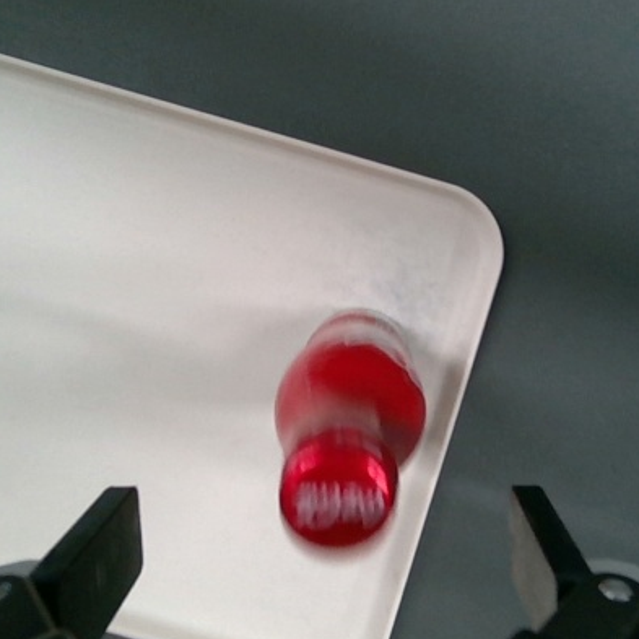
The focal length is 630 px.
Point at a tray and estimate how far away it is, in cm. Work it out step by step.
Pixel: (83, 273)
Edges: (46, 549), (174, 107)
Size in the image = sqrt((174 - 46)^2 + (549 - 107)^2) = 460 px
True size ≈ 24.2 cm
Distance = focal length * true size / size in the image = 630 * 24.2 / 460 = 33.1 cm
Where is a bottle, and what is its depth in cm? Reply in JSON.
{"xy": [352, 400], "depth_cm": 20.4}
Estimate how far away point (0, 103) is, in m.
0.320
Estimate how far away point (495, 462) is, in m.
0.329
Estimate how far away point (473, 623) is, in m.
0.333
